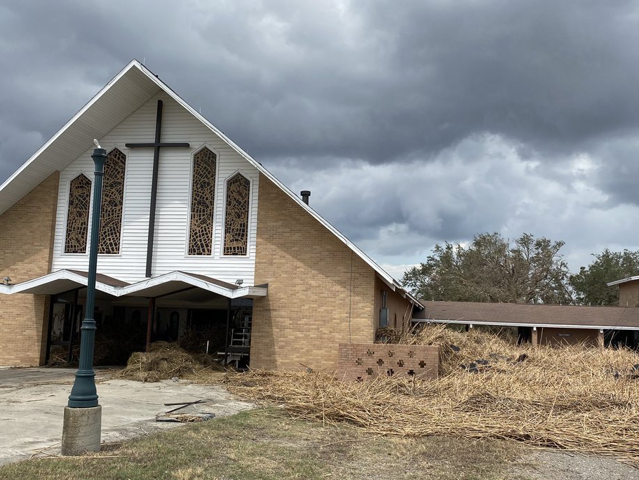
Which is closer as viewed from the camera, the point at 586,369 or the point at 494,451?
the point at 494,451

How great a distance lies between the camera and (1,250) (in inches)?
791

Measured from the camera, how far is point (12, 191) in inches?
771

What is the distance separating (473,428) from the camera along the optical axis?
1007cm

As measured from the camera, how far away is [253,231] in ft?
61.1

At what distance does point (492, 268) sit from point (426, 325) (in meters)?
33.7

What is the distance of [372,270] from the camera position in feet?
57.9

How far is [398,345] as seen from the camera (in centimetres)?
1515

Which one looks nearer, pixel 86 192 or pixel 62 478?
pixel 62 478

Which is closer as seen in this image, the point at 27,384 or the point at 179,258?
the point at 27,384

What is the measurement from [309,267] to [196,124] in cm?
586

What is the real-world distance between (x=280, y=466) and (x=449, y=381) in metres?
7.39

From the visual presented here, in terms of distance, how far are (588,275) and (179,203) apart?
1783 inches

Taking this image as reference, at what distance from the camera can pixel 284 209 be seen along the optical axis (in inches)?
728

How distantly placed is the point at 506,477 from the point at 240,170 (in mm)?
13523

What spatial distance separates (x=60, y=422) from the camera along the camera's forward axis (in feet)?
32.5

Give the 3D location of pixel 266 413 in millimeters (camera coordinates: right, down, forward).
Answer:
(-1007, 3289, 11668)

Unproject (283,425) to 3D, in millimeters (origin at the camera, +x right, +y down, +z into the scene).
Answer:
(-617, 3151, 10446)

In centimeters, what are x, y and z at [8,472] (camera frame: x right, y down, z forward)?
(-319, 239, 640)

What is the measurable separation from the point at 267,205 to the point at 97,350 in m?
8.23

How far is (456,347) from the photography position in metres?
18.7

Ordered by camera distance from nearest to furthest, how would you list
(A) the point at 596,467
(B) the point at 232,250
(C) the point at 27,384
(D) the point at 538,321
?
1. (A) the point at 596,467
2. (C) the point at 27,384
3. (B) the point at 232,250
4. (D) the point at 538,321

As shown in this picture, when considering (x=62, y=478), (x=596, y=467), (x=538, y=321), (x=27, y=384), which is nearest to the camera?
(x=62, y=478)
